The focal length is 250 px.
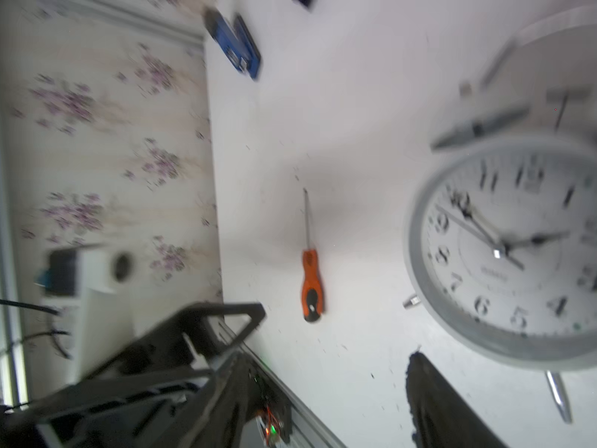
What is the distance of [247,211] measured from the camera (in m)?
0.512

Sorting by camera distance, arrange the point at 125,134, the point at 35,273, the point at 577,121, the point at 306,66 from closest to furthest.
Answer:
the point at 577,121, the point at 306,66, the point at 35,273, the point at 125,134

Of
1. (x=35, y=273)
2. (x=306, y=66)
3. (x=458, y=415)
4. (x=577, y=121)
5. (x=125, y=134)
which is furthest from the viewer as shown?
(x=125, y=134)

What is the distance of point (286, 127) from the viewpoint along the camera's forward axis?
0.370 meters

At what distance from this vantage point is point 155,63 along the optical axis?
0.679 meters

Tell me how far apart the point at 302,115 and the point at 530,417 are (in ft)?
1.124

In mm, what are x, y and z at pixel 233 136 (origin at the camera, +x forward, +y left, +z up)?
(551, 135, 174)

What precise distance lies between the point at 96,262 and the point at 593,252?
0.990ft

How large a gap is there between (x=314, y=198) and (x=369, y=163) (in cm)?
9.8

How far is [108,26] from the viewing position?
629 mm

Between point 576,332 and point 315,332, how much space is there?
263 millimetres

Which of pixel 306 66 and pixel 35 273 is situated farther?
pixel 35 273

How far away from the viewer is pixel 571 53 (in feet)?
0.394

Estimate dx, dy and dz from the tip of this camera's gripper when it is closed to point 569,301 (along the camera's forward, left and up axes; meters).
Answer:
(0.032, -0.143, 0.009)

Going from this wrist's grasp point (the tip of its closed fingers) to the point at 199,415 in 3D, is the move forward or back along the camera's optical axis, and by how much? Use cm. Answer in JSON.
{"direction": "back", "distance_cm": 1.9}

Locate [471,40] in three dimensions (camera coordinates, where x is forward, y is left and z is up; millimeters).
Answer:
(161, -119, 118)

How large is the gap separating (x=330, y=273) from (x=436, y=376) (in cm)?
22.8

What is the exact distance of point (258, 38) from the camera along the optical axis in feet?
1.403

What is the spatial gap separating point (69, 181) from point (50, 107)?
146 millimetres

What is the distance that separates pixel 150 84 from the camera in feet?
2.212

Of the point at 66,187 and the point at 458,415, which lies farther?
the point at 66,187

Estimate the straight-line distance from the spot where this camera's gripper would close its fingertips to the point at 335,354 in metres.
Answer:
0.236

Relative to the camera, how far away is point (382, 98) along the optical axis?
0.225 meters

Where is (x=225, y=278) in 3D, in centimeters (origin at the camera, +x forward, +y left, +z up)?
(66.0, 18.2, -12.8)

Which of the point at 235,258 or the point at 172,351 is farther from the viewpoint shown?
the point at 235,258

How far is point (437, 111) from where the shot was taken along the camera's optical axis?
183 millimetres

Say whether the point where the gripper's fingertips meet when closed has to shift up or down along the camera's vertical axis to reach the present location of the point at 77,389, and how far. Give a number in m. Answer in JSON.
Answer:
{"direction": "down", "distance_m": 0.033}
